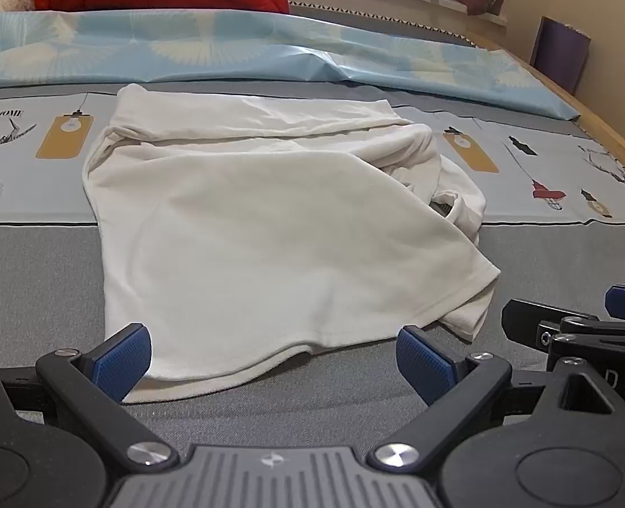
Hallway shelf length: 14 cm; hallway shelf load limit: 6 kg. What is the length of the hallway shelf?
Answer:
The hallway shelf is 14 cm long.
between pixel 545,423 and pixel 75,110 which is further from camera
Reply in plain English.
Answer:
I think pixel 75,110.
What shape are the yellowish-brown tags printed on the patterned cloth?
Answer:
Roughly rectangular
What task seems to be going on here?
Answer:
Folding a piece of clothing
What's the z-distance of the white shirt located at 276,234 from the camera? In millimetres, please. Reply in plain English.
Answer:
406 mm or so.
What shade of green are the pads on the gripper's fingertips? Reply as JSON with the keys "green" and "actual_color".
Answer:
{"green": false, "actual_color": "blue"}
